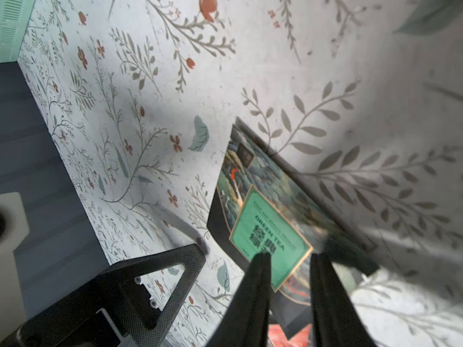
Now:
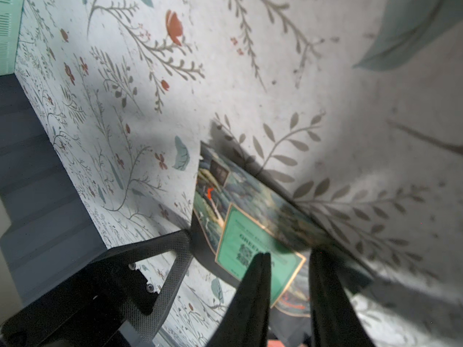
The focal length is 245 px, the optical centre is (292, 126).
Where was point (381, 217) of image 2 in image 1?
[410, 181]
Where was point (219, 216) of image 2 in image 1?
[239, 196]
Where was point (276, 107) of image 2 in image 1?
[309, 77]
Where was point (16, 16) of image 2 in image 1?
[30, 0]
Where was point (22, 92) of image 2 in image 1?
[24, 80]
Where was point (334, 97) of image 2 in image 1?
[371, 64]
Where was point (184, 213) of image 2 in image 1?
[196, 197]
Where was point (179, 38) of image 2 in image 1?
[211, 14]
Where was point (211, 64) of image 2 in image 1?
[244, 38]
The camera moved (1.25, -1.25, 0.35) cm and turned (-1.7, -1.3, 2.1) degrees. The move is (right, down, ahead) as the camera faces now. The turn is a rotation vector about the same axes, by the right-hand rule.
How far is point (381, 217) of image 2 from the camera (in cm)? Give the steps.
Same point in image 1: (410, 181)
Lens distortion: small, but non-square pixels can throw off triangulation
Depth ≈ 7.2 cm
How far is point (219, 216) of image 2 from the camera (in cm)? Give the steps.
Same point in image 1: (239, 196)
Lens distortion: small, but non-square pixels can throw off triangulation
Depth ≈ 12.4 cm
